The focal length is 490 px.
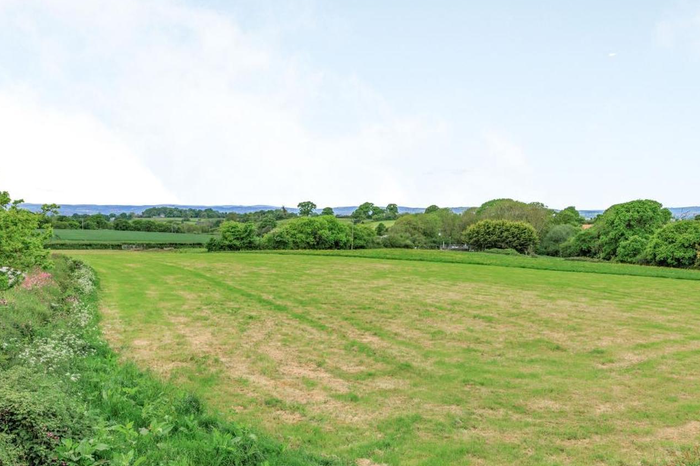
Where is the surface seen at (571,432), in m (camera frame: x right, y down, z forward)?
(3.98, 3.60, 8.16)

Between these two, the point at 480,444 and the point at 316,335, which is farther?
the point at 316,335

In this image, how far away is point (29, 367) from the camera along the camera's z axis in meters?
10.2

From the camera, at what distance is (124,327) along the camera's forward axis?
18.0 m

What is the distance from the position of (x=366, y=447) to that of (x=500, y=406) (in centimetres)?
343

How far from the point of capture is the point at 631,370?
1210cm

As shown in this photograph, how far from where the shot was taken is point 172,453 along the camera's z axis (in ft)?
23.4

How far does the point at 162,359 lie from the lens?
13561 millimetres

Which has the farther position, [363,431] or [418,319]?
[418,319]

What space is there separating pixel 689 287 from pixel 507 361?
27002mm

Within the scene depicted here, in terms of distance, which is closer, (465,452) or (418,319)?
(465,452)

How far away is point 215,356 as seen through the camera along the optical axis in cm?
1388

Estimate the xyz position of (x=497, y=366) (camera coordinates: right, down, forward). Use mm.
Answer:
(4040, 3651, 12654)

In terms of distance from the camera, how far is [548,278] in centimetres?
3667

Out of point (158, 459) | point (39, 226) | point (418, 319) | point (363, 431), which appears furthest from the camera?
point (418, 319)

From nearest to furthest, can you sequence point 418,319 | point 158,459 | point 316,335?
1. point 158,459
2. point 316,335
3. point 418,319

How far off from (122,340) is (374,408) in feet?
31.5

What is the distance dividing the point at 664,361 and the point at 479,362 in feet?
17.9

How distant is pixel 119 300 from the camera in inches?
966

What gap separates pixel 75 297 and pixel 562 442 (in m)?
21.1

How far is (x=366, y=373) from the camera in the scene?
483 inches

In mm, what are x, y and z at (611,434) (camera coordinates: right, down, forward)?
(4677, 3620, 8022)

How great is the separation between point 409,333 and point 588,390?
738 cm
